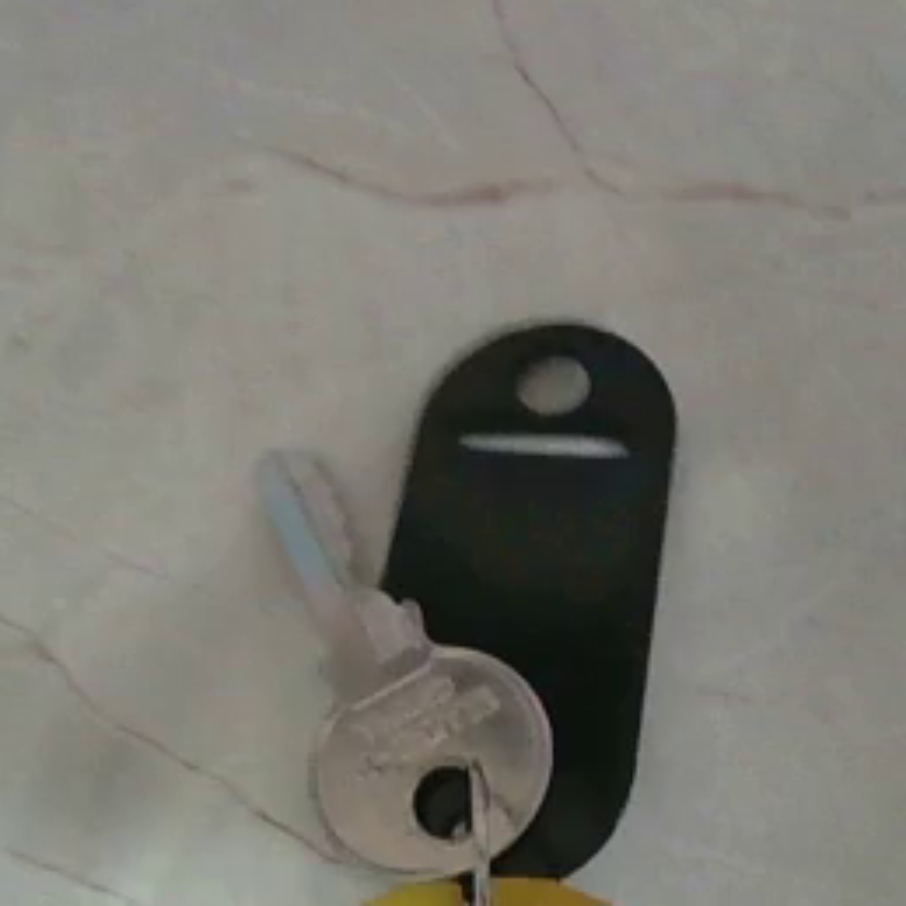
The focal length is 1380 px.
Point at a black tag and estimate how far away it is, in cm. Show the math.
Pixel: (529, 529)
Edge pixels: (383, 578), (653, 612)
Span in the image = √((653 − 383)² + (612 − 578)²) = 272 px
Real span ≈ 2.2 cm
Depth = focal length × real span ÷ span in the image = 1380 × 2.2 ÷ 272 = 11.2 cm
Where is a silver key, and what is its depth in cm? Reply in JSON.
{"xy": [428, 774], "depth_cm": 10.4}
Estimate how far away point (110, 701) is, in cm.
10.9
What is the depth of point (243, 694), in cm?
11.0
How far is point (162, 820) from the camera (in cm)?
10.6
